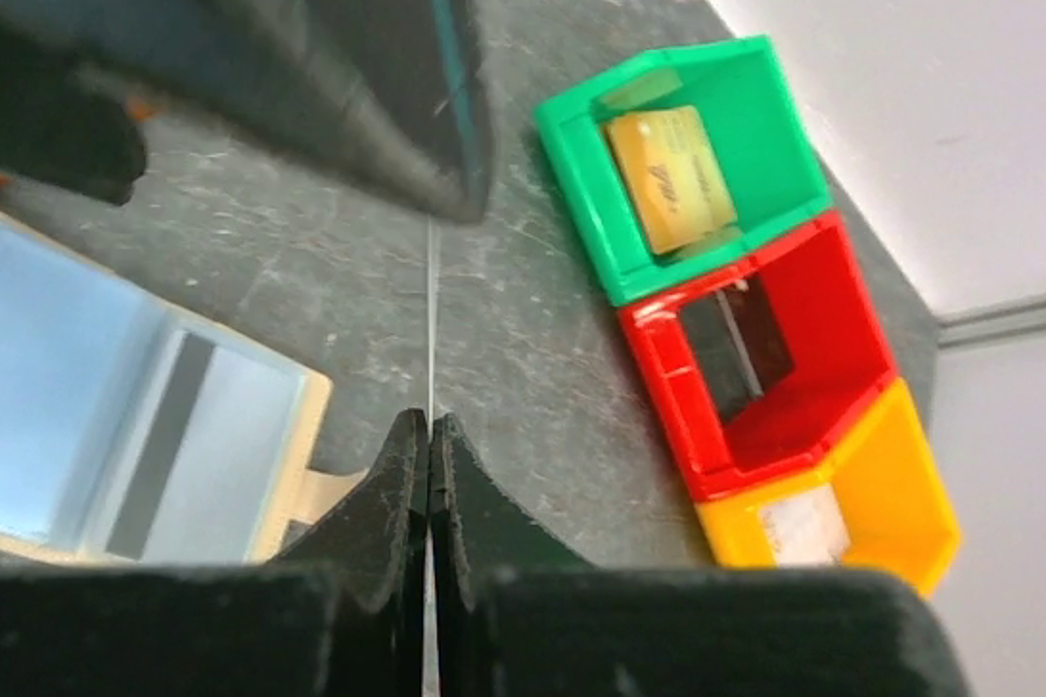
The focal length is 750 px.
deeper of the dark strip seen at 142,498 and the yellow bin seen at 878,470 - The yellow bin
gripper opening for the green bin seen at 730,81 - 12.0 cm
